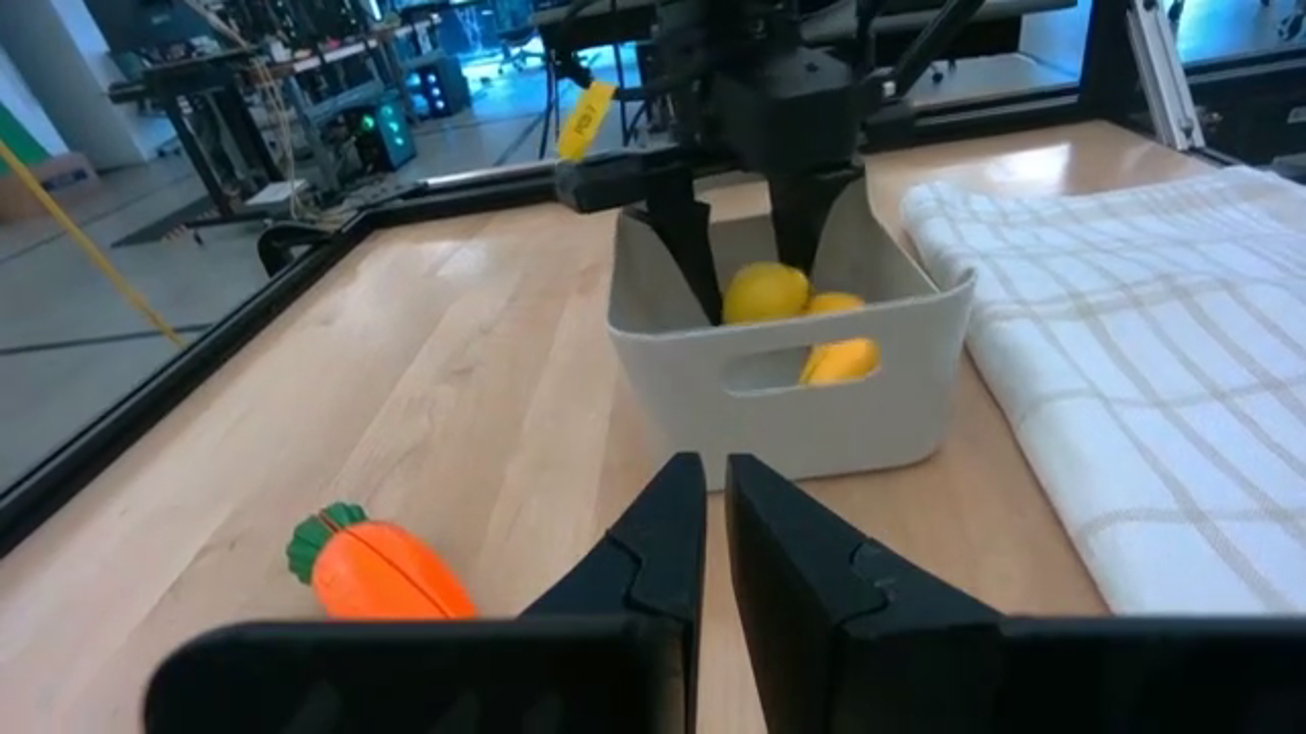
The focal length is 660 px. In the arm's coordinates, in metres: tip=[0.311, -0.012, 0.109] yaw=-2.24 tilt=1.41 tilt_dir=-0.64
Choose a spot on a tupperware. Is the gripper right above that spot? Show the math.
Tupperware: pixel (684, 388)
Where the gripper would land: below the image
Error right in the image ≈ -0.010 m
Error up in the image ≈ 0.122 m
Image right, in the arm's axes = (cos(yaw), sin(yaw)) = (cos(-2.24), sin(-2.24)) = (-0.620, -0.784)
Image up, in the arm's axes = (-sin(yaw), cos(yaw)) = (0.784, -0.620)
Move = error right × image right + error up × image up = -0.010 × (-0.620, -0.784) + 0.122 × (0.784, -0.620) = (0.102, -0.068) m
Goal = tip + move = (0.311, -0.012) + (0.102, -0.068) = (0.413, -0.080) m
Length of the move = √(0.102² + (-0.068)²) = 0.123 m
Lined up (within 0.02 m)? 0.123 ≥ 0.02, so no
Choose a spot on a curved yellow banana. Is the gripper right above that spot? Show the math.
Curved yellow banana: pixel (841, 361)
Where the gripper would land: below the image
Error right in the image ≈ 0.047 m
Error up in the image ≈ 0.125 m
Image right, in the arm's axes = (cos(yaw), sin(yaw)) = (cos(-2.24), sin(-2.24)) = (-0.620, -0.784)
Image up, in the arm's axes = (-sin(yaw), cos(yaw)) = (0.784, -0.620)
Move = error right × image right + error up × image up = 0.047 × (-0.620, -0.784) + 0.125 × (0.784, -0.620) = (0.069, -0.114) m
Goal = tip + move = (0.311, -0.012) + (0.069, -0.114) = (0.380, -0.126) m
Length of the move = √(0.069² + (-0.114)²) = 0.133 m
Lined up (within 0.02 m)? 0.133 ≥ 0.02, so no
